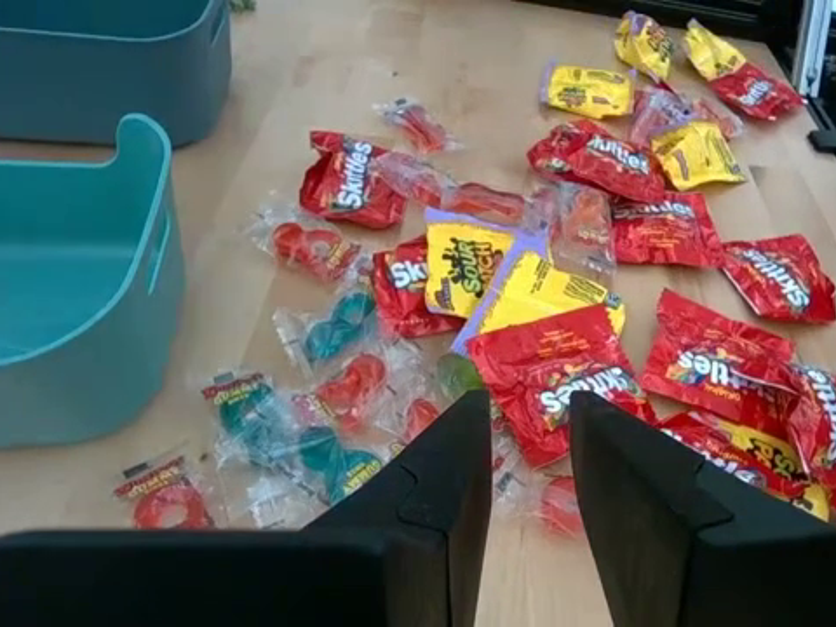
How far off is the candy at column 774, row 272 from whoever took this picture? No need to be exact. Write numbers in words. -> fourteen inches
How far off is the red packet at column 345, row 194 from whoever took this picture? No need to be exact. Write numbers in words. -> fourteen inches
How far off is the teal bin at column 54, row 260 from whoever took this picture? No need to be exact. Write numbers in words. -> twelve inches
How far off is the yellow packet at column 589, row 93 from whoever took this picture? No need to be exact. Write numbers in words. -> nineteen inches
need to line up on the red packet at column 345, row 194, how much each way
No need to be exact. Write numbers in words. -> left four inches, up zero inches
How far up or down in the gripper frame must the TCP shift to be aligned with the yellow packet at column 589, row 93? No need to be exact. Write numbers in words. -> up three inches
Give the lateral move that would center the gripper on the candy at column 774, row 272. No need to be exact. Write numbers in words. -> right seven inches
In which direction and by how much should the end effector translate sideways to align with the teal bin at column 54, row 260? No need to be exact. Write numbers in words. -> left nine inches
